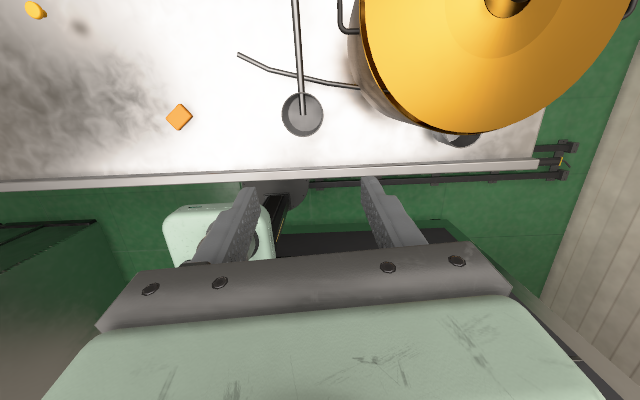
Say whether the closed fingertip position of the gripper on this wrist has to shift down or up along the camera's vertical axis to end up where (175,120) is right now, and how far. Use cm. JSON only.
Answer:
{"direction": "up", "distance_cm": 23.8}

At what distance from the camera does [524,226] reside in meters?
1.84

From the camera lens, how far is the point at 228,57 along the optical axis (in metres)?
0.67

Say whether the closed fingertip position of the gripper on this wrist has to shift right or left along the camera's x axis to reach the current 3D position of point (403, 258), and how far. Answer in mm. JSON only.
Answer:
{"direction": "right", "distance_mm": 33}

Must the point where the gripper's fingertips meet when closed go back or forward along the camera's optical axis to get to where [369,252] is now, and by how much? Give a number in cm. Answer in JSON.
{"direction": "back", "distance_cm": 8.7}

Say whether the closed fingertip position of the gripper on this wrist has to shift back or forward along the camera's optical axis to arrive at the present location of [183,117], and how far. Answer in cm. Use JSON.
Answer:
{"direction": "forward", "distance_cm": 54.8}

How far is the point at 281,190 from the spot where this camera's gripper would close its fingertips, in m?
1.32

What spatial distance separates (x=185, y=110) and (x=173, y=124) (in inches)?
2.35

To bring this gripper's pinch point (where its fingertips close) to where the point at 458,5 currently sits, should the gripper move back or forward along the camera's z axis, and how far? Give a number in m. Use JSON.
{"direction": "forward", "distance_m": 0.216}

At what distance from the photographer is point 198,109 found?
72.0 cm

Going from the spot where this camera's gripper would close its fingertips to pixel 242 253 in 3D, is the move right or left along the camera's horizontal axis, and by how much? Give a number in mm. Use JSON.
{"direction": "left", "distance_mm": 32}

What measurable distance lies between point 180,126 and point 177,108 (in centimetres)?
5.2

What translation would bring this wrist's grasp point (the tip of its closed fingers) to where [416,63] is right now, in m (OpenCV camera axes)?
(0.180, -0.240, 0.255)

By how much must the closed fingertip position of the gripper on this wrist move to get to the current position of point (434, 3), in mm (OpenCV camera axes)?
(194, -317, 219)

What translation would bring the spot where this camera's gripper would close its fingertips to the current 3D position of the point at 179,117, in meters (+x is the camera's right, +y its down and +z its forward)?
(-0.419, -0.246, 0.548)

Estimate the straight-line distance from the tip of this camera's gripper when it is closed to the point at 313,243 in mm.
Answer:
1357

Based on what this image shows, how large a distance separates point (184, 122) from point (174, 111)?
0.04m

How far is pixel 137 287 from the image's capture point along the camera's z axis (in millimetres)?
71

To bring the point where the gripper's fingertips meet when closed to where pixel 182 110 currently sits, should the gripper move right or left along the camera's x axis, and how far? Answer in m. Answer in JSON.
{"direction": "left", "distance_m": 0.406}

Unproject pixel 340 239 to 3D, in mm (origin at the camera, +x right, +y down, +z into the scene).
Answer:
(133, 256, 1522)
